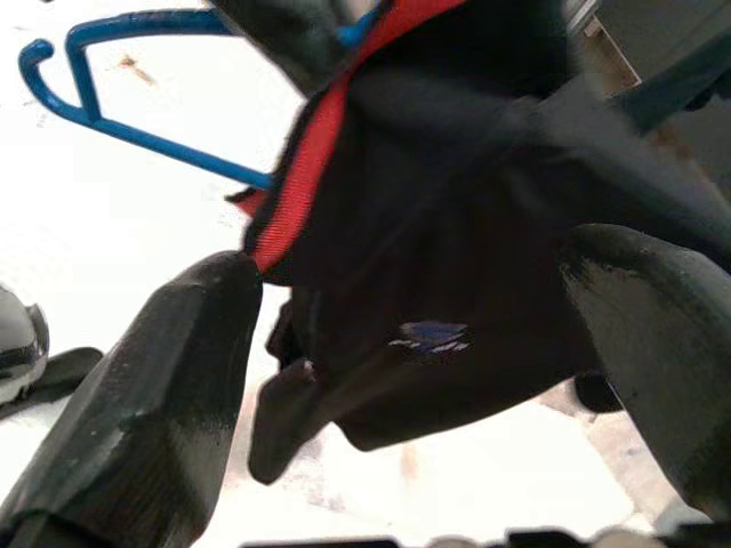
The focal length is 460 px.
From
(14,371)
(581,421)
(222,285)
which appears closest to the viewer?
(222,285)

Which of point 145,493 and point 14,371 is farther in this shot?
point 14,371

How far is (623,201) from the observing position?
12.4 centimetres

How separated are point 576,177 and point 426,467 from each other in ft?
2.67

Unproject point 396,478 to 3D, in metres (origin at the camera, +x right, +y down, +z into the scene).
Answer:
(0.050, 0.373, 0.812)

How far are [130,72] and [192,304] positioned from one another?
1.09 m

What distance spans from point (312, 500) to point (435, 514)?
0.732 feet

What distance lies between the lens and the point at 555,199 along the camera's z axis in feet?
0.41

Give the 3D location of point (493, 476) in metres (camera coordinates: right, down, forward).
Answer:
(0.238, 0.395, 0.867)

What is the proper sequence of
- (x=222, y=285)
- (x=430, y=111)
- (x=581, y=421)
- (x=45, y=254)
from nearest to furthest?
(x=222, y=285) → (x=430, y=111) → (x=45, y=254) → (x=581, y=421)

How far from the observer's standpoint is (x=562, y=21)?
0.12m

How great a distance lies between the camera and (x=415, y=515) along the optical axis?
79.9 cm

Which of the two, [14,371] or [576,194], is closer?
[576,194]

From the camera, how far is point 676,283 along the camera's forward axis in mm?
70

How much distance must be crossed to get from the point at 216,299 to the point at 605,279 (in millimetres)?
70

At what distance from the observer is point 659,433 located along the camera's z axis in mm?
74

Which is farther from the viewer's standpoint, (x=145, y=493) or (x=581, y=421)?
(x=581, y=421)

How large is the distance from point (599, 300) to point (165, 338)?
78mm

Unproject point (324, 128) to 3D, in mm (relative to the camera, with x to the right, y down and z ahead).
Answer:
(-11, -34, 112)

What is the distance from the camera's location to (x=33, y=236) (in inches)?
30.34

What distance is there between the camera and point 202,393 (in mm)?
66

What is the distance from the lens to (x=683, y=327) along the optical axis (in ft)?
0.22

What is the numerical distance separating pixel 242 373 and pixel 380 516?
2.636ft
